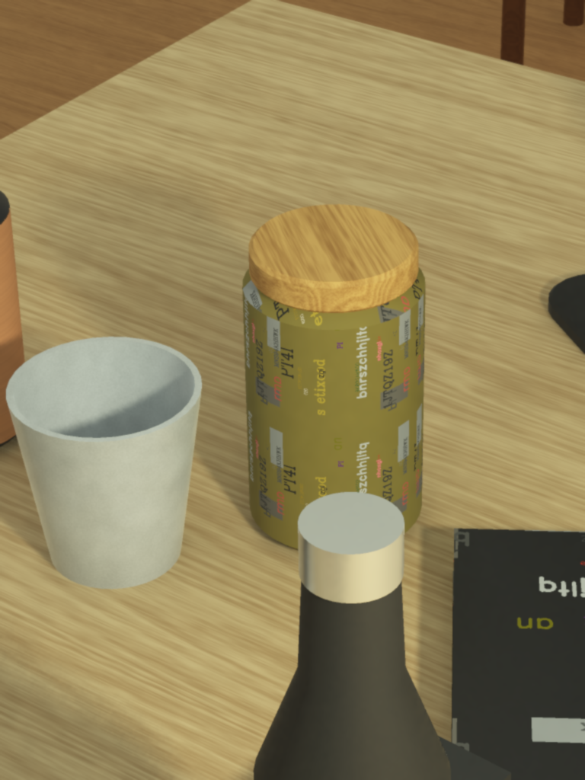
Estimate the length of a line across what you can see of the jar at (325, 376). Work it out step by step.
Actual size: about 7.7 cm
Edge pixels: (245, 379), (423, 373)
Size in pixels = sqrt((423 - 245)^2 + (379 - 373)^2) = 178 px
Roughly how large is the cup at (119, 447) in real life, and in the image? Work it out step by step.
Actual size: about 11.0 cm
Edge pixels: (89, 338), (156, 577)
Size in pixels = sqrt((156 - 89)^2 + (577 - 338)^2) = 248 px
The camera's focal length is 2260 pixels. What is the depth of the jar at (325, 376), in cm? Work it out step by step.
Distance = focal length * actual size / size in pixels = 2260 * 7.7 / 178 = 97.8 cm
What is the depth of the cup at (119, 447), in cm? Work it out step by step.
Distance = focal length * actual size / size in pixels = 2260 * 11.0 / 248 = 100.2 cm
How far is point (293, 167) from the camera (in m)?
1.330
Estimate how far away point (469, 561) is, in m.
0.963
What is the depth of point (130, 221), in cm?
127.8
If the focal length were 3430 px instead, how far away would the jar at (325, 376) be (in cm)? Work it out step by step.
Distance = focal length * actual size / size in pixels = 3430 * 7.7 / 178 = 148.4 cm
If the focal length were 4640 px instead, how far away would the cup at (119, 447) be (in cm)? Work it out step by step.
Distance = focal length * actual size / size in pixels = 4640 * 11.0 / 248 = 205.8 cm
